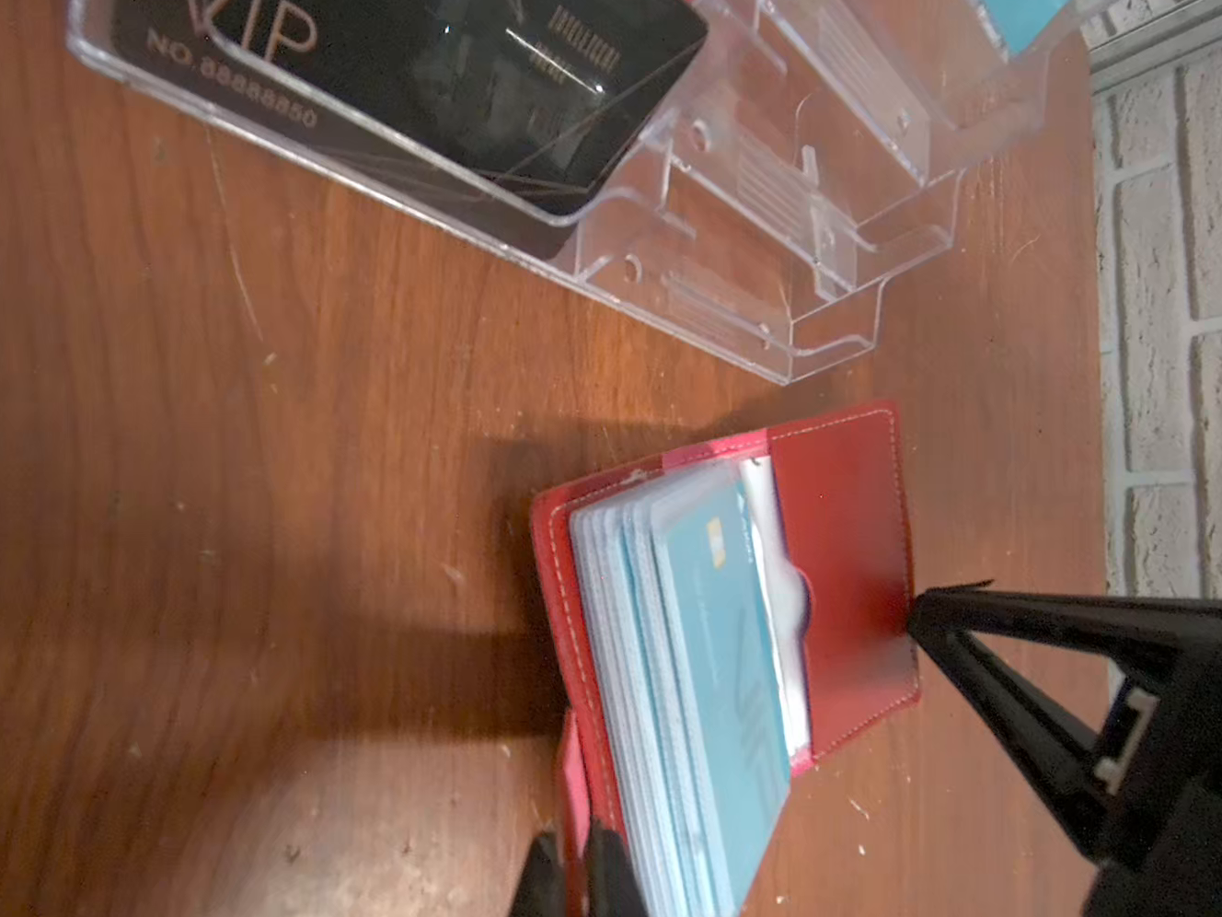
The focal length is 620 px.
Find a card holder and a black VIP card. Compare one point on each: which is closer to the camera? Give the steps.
Card holder: at (835, 458), depth ≈ 20.0 cm
Black VIP card: at (511, 48), depth ≈ 11.0 cm
Comparison: 11.0 < 20.0
Answer: black VIP card
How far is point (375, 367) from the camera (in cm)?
12.3
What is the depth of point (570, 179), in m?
0.133
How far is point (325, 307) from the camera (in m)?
0.117
